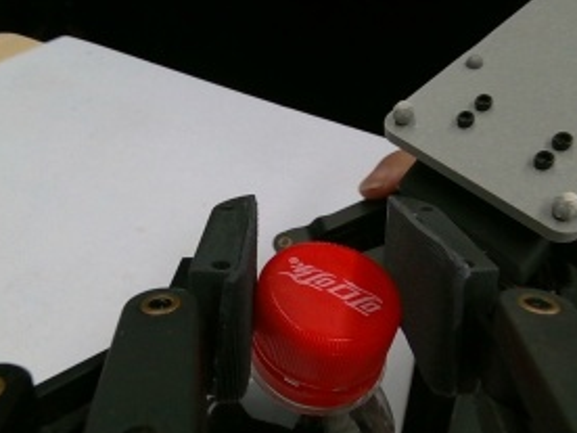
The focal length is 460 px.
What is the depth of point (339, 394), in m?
0.09
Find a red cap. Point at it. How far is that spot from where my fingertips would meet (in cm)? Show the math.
Where the fingertips would meet: at (331, 238), depth ≈ 11.2 cm
Red cap: at (329, 304), depth ≈ 9.0 cm
Ahead = object depth - fingertip depth = 9.0 - 11.2 = -2.2 cm
Right of the fingertips ≈ -0.2 cm
Down from the fingertips ≈ 1.3 cm
Straight-line distance = √(ahead² + right² + down²) = √((-2.2)² + (-0.2)² + 1.3²) = 2.6 cm
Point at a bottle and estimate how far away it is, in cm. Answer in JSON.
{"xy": [322, 392], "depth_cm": 9.2}
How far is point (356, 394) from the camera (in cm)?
9.5
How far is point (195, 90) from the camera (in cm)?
52.3
